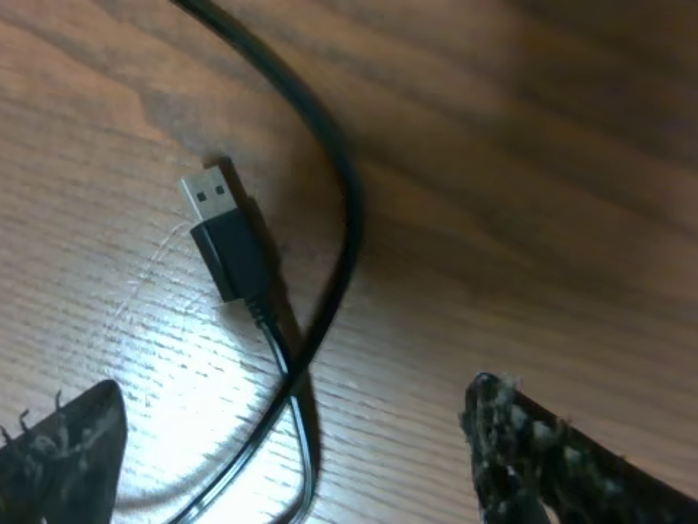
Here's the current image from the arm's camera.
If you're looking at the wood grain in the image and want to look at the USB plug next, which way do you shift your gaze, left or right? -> Left
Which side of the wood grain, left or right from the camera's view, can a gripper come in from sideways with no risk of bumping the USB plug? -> Right
